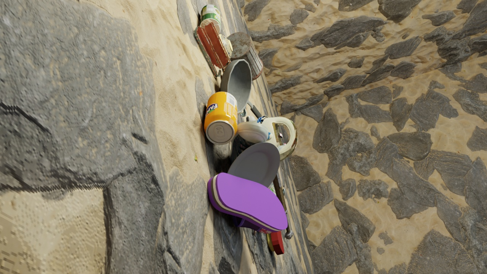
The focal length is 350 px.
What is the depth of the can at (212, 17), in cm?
113.2
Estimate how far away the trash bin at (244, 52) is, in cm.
150.3
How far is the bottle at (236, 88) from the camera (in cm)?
125.6
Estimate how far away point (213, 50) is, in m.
1.05
